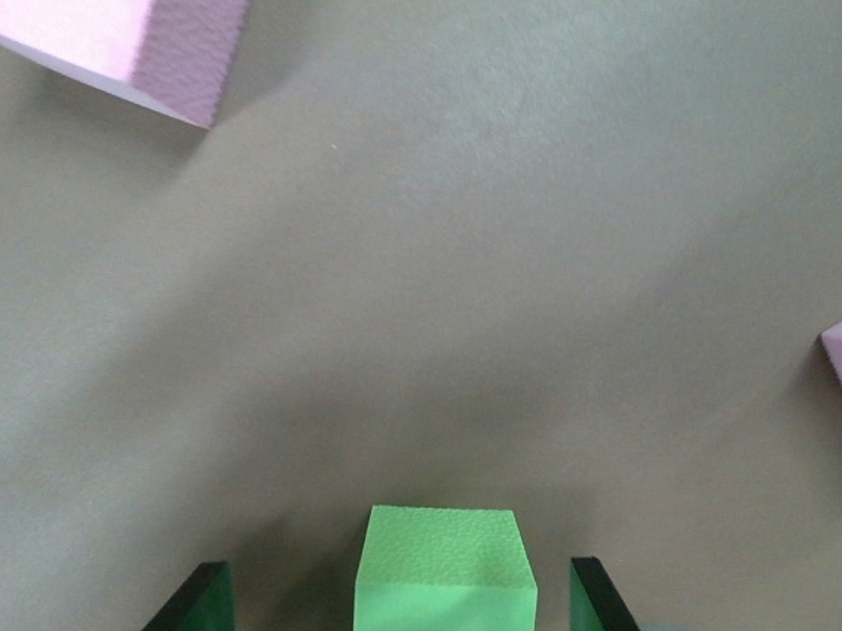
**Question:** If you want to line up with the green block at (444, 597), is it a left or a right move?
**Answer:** right

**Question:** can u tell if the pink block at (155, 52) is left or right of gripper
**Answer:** left

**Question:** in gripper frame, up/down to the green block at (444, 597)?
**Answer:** down by 1.5 centimetres

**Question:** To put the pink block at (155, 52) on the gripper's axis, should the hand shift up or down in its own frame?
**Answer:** up

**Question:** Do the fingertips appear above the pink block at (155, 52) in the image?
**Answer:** no

